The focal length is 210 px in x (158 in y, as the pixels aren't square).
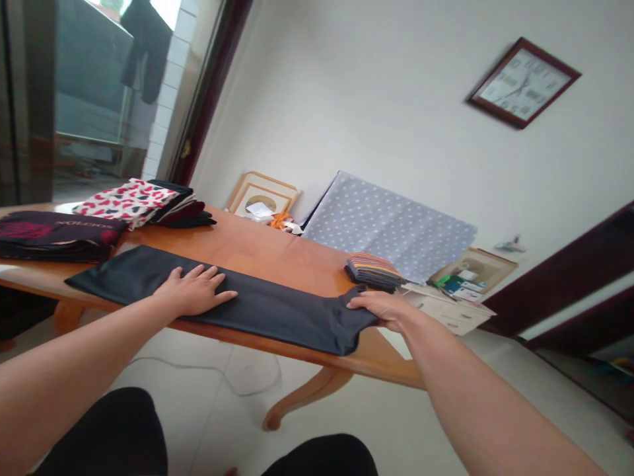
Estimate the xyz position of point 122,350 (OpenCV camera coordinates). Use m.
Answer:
(-0.217, 0.167, 0.203)

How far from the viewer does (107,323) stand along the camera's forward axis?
0.204m

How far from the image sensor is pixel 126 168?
1.394 metres

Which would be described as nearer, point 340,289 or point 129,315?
point 129,315

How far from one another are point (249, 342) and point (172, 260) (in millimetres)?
286

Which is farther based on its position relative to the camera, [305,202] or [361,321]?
[305,202]

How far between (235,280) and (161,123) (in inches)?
57.32

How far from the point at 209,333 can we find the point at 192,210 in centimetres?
53.5

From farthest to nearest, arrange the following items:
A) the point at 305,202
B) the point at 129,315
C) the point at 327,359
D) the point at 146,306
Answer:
1. the point at 305,202
2. the point at 327,359
3. the point at 146,306
4. the point at 129,315

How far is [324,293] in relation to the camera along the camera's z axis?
605 millimetres

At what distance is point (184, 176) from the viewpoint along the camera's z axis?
132.7 centimetres

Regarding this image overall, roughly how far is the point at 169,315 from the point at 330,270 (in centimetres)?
61.3

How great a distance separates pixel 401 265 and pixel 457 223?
1.969 ft

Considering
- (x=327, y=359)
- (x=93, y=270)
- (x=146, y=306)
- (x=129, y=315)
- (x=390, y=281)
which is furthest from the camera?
(x=390, y=281)

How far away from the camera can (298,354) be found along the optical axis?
38.4cm

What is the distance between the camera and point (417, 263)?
197.1 cm

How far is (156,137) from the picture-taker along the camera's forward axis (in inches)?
48.43

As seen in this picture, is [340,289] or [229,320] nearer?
[229,320]

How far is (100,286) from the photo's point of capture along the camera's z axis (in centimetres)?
30.0

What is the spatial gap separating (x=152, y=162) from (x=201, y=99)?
1.940 feet

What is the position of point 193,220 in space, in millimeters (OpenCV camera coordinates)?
(-431, -81, 687)

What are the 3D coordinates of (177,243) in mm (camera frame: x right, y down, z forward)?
(-403, 20, 561)

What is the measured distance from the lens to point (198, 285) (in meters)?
0.360
